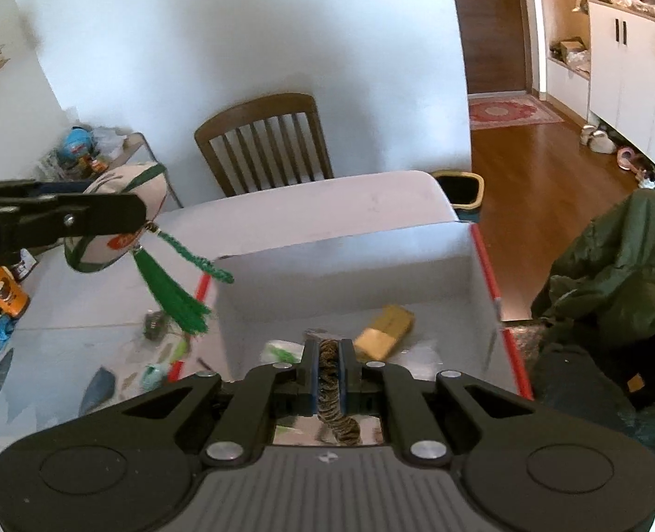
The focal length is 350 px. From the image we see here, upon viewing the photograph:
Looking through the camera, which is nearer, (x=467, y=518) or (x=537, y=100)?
(x=467, y=518)

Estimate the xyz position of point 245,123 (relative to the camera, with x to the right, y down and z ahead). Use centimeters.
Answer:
(-28.8, -49.8, 112.3)

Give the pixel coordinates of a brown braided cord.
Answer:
[331, 388]

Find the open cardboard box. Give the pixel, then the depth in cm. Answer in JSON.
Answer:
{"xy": [465, 253], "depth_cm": 33.2}

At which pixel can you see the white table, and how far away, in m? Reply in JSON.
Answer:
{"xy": [312, 216], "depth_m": 0.561}

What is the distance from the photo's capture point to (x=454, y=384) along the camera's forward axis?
0.265ft

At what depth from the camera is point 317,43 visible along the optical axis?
101.5cm

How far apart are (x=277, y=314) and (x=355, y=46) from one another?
101.9cm

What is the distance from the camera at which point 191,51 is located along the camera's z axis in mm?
1015

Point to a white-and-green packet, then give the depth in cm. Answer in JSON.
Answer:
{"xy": [282, 351], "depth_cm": 28.0}

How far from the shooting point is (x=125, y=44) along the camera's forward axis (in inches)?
37.71

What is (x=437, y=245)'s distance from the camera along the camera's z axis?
0.330 metres

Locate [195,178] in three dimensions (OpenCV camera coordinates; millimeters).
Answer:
(-574, -379, 1406)

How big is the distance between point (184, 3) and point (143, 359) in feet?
3.810

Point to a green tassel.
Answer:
(171,288)

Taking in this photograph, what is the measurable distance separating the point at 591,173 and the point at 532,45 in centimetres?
132.0

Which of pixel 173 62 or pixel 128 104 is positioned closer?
pixel 173 62

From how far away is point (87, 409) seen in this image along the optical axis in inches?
15.37

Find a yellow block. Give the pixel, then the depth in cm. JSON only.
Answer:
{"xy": [384, 332], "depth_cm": 32.5}

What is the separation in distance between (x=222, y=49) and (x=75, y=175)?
29.12 inches

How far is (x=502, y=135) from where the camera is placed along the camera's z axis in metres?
2.031

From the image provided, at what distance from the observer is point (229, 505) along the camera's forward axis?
4.2 centimetres

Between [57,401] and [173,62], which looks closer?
[57,401]
